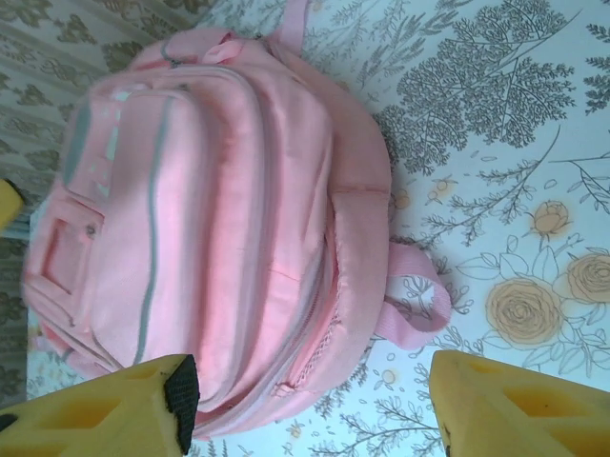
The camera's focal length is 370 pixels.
| point <239, 356> depth from viewpoint | 251 millimetres |
| sensor-to-point <248, 78> distance | 253 millimetres |
| depth at point <258, 90> | 246 millimetres |
